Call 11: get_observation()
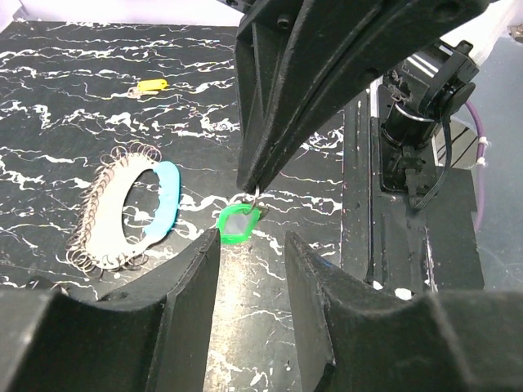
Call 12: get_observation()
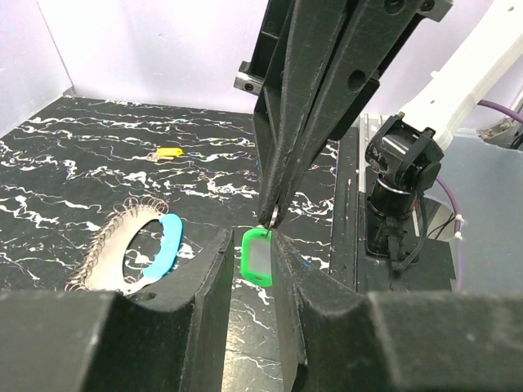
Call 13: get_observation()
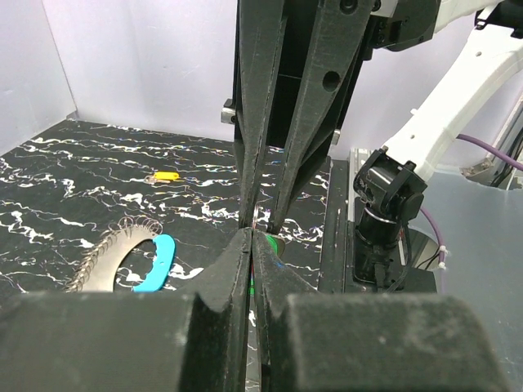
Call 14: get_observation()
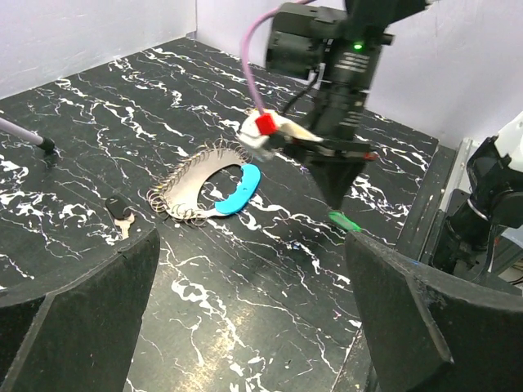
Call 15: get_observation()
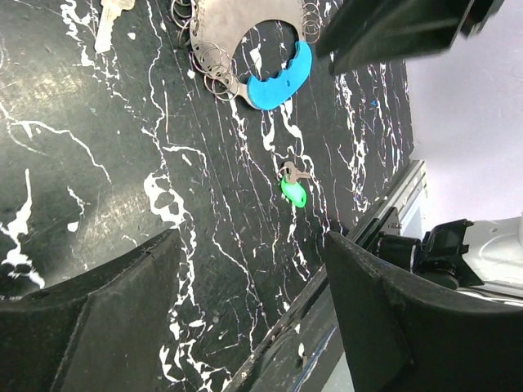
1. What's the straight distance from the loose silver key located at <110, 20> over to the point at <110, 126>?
It's about 6 centimetres.
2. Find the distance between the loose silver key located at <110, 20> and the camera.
It's about 19 centimetres away.
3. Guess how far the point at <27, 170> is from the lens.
Roughly 17 centimetres from the viewpoint.
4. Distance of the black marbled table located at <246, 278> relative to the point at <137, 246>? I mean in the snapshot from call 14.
Close to 28 centimetres.
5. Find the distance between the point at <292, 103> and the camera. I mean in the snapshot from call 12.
That's 15 centimetres.
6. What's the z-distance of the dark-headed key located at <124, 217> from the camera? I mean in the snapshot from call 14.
Estimated at 42 centimetres.
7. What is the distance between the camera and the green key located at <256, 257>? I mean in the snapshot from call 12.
Its depth is about 16 centimetres.
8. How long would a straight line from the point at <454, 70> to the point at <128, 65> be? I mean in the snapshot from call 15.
About 60 centimetres, straight-line.
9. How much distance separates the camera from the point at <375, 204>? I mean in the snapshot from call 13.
Looks like 45 centimetres.
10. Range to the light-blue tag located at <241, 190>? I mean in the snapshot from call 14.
Roughly 48 centimetres.
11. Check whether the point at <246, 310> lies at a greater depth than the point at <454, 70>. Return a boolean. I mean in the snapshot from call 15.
False
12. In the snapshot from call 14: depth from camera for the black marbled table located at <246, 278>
Depth: 39 centimetres.
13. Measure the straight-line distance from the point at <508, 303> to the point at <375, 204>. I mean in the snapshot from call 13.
Roughly 23 centimetres.
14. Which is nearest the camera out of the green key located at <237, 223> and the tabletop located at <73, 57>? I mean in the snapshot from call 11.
The green key is closer.
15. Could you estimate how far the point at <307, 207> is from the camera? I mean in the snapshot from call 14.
Looks like 48 centimetres.
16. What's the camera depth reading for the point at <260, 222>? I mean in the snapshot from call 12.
16 centimetres.
